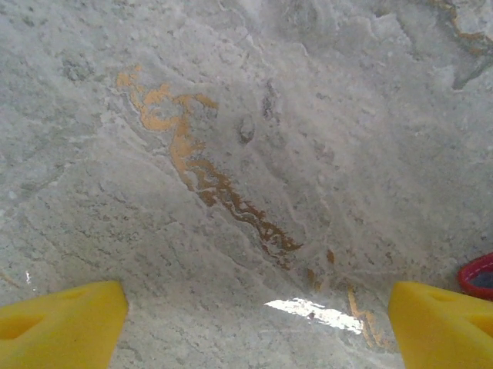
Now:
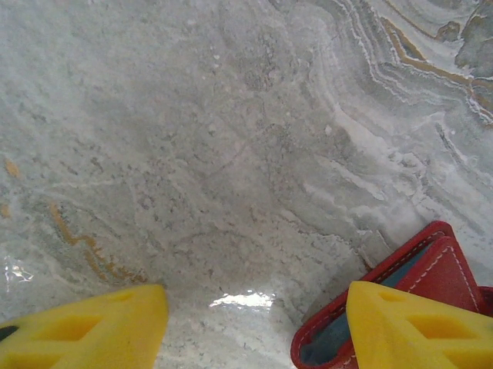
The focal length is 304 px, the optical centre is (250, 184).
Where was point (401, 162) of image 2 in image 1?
out of view
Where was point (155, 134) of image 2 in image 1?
[438, 237]
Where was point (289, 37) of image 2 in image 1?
out of view
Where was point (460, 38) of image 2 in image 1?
out of view
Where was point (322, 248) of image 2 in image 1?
out of view
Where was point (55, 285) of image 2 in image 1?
[335, 346]
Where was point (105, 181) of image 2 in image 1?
[391, 271]
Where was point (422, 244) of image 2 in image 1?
out of view
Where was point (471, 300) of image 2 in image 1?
out of view
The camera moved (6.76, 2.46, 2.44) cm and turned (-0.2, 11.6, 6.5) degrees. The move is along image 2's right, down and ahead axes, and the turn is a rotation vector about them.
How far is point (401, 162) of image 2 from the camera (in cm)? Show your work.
Match in image 1: out of view, so can't triangulate
Depth by eye ≈ 10.8 cm
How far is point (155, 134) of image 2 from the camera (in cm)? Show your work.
Match in image 1: (438, 237)
Lens distortion: small
Without the rotation = (438, 237) rotated by (0.2, -11.6, -6.5) degrees = (366, 215)
Shift in x = 366 − 155 = 211 px
Pixels from centre = 366 − 250 = 116 px
Depth = (focal length × move right − pixels from centre × move ahead) ÷ shift = (304 × 6.76 − 116 × 2.44) ÷ 211 = (2055.04 − 283.04) ÷ 211 = 1772 ÷ 211 = 8.4 cm
